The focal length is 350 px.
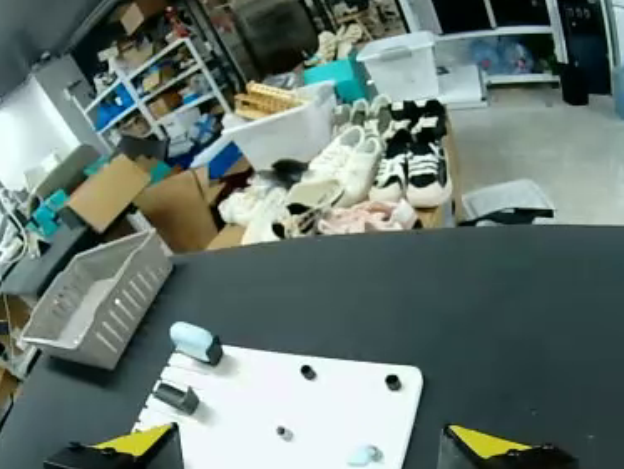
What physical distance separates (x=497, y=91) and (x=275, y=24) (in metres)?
2.53

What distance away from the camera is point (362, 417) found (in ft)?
0.82

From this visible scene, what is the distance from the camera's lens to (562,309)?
25.5cm

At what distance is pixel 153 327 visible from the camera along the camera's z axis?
0.48m

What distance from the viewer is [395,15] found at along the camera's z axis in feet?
12.89

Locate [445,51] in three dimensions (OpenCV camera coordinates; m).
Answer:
(1.134, -1.653, 2.644)

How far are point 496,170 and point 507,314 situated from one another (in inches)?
70.26

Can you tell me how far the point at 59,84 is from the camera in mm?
3806

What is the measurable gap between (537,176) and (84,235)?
7.130 ft

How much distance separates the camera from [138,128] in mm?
4114

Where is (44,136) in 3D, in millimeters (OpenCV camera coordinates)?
(-3589, -1540, 3695)

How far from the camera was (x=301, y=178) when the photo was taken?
40.27 inches

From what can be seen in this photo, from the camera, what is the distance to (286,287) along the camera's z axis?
1.396ft

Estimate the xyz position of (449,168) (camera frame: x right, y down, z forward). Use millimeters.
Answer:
(366, -190, 898)

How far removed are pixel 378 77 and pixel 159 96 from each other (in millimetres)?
3251

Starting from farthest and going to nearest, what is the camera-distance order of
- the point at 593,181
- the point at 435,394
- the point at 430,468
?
the point at 593,181 → the point at 435,394 → the point at 430,468

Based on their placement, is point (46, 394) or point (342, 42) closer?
point (46, 394)

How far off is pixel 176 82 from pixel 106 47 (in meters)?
1.42

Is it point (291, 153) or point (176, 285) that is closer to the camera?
point (176, 285)

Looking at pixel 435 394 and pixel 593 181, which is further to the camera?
pixel 593 181

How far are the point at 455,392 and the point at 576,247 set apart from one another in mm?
210

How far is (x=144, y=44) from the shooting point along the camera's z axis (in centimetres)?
316.9

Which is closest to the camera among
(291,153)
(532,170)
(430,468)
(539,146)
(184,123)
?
(430,468)
